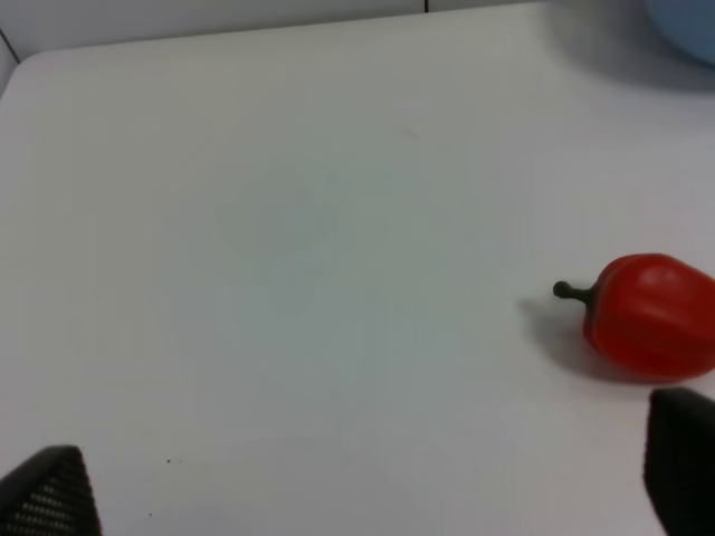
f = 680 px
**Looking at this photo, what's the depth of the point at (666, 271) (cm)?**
About 30.4 centimetres

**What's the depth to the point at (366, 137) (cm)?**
About 47.6 centimetres

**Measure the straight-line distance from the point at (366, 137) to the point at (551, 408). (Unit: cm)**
About 23.2 centimetres

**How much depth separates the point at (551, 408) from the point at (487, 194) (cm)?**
About 9.9 centimetres

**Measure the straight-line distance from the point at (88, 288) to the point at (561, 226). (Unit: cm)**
About 28.3 centimetres

